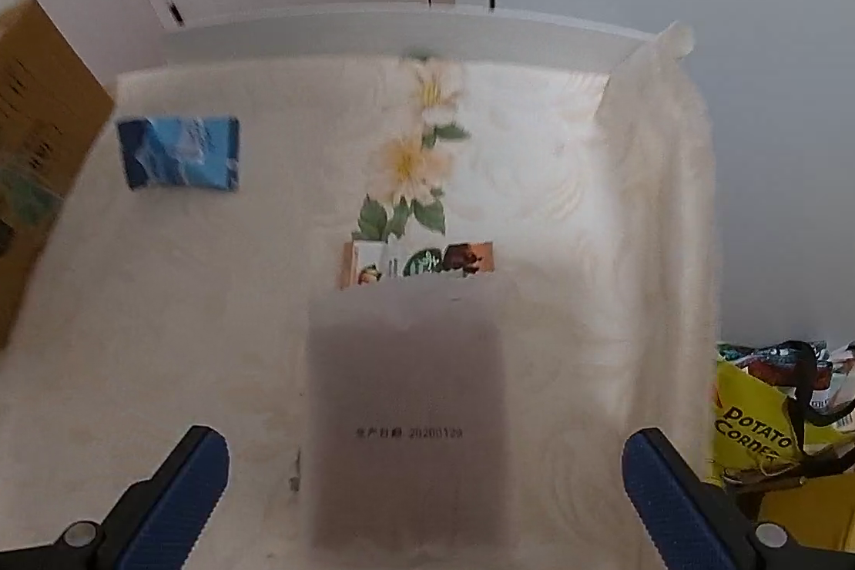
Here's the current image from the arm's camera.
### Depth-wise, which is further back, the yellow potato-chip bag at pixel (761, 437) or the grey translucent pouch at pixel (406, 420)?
the yellow potato-chip bag

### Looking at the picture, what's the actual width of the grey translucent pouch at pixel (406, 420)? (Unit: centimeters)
5.6 centimetres

